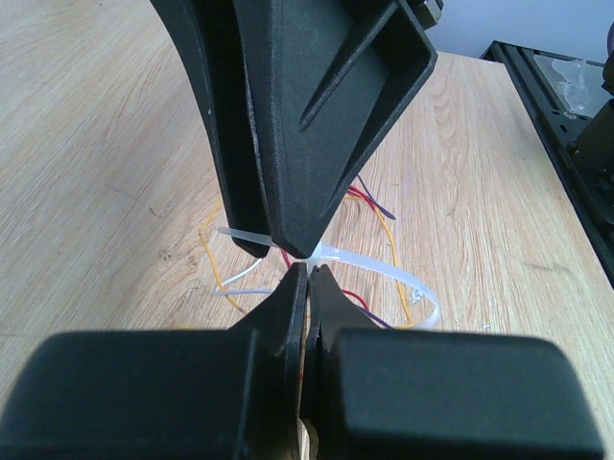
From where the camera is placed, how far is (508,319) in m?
0.27

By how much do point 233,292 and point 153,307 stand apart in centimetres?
5.2

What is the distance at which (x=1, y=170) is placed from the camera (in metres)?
0.30

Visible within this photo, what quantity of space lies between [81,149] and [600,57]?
2.541ft

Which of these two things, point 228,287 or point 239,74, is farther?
point 228,287

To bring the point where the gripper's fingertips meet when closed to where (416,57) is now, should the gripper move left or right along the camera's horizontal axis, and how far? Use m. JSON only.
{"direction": "right", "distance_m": 0.042}

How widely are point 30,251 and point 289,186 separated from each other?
24.1cm

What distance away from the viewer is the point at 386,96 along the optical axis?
124 mm

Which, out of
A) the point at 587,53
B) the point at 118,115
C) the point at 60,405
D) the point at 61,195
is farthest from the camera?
the point at 587,53

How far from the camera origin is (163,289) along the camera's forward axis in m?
0.25

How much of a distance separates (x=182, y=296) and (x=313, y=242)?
168 millimetres

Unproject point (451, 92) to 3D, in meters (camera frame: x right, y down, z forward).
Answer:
(0.187, -0.180, 0.485)

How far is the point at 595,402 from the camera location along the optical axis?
24.0cm

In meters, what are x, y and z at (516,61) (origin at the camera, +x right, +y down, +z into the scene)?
(0.325, -0.263, 0.578)

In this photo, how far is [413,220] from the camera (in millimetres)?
325

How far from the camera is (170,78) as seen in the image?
0.42m

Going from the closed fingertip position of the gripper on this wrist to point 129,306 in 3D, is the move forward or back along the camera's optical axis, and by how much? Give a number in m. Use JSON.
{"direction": "forward", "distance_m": 0.090}

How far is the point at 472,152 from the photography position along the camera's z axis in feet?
1.32

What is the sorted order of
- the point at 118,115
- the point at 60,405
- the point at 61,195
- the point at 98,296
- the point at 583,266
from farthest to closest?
the point at 118,115 > the point at 583,266 > the point at 61,195 > the point at 98,296 > the point at 60,405

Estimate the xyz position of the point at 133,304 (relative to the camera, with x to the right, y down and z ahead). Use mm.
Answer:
(-112, 47, 241)

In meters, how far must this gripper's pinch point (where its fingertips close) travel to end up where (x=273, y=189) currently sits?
0.06

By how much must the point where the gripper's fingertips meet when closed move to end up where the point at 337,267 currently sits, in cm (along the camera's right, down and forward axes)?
(2.9, 1.0, 13.2)

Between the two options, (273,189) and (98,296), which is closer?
(273,189)

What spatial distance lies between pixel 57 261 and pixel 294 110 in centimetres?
23.0

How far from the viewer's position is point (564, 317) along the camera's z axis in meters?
0.28

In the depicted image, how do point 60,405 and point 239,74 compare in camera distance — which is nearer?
point 60,405

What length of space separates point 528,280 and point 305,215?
0.27 meters
